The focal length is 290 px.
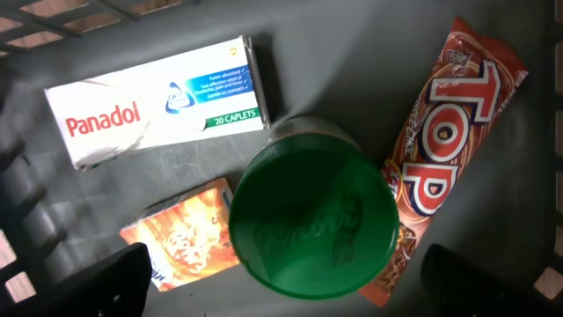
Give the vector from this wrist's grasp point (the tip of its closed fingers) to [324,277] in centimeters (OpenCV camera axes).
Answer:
(1.7, 1.4, 1.8)

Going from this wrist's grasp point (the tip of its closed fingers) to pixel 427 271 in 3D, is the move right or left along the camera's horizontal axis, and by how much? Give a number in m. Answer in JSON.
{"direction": "right", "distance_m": 0.048}

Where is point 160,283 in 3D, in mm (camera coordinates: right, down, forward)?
(-81, 82, 187)

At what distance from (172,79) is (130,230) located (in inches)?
3.92

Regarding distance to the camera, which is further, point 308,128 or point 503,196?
point 503,196

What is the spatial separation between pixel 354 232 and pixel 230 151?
0.356ft

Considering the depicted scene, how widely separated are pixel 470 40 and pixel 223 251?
185 mm

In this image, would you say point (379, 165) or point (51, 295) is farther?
point (379, 165)

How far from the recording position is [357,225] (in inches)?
4.22

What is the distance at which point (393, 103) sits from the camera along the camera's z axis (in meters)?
0.174

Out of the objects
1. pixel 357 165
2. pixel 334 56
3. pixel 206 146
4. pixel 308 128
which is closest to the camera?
pixel 357 165

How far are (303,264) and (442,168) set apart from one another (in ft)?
0.343

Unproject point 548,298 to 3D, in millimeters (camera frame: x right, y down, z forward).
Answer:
(161, 85, 172)

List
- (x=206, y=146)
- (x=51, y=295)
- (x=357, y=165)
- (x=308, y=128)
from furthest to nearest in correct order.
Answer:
(x=206, y=146) → (x=308, y=128) → (x=357, y=165) → (x=51, y=295)

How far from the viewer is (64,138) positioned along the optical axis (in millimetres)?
168

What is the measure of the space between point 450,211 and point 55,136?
27.4cm

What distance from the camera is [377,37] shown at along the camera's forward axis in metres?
0.165

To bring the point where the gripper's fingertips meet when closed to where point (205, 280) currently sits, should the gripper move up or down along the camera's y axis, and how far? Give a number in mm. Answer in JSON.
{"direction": "down", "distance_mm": 60}

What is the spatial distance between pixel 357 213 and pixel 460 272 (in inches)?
1.49

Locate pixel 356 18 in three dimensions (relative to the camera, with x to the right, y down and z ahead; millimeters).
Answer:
(42, -81, 163)

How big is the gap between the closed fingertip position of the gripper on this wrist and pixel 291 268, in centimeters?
2.1

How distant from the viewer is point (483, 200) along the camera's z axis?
0.605ft

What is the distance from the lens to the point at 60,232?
0.712 feet

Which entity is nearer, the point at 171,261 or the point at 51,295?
the point at 51,295

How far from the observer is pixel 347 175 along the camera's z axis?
0.338 feet

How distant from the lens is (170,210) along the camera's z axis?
17.6 centimetres

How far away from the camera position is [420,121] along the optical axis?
16.4cm
